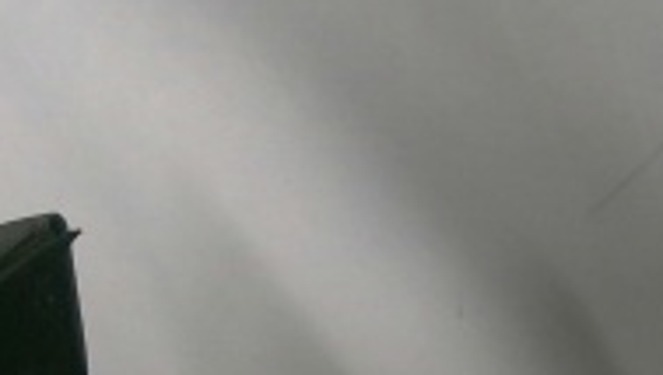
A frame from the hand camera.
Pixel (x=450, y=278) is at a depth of 13.1 cm.
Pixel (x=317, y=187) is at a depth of 14.0 cm.
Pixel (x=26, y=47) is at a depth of 15.6 cm.
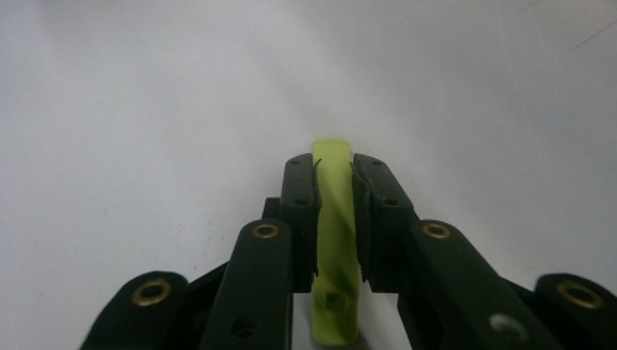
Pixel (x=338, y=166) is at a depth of 9.3 cm.
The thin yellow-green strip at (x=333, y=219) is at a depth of 8.4 cm.
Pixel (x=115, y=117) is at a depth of 12.8 cm.
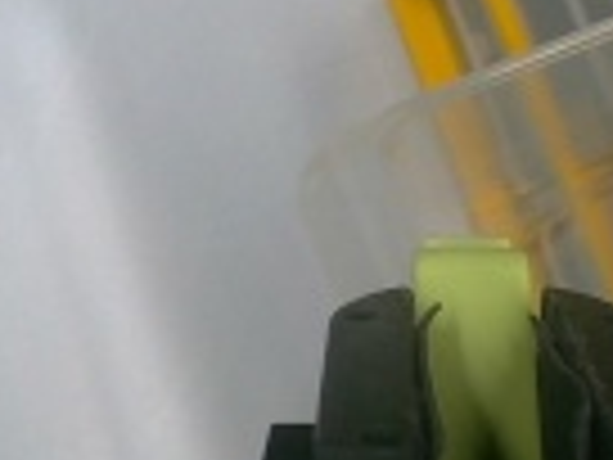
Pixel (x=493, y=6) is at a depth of 33.4 cm.
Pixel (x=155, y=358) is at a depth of 42.2 cm.
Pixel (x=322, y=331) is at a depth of 42.5 cm.
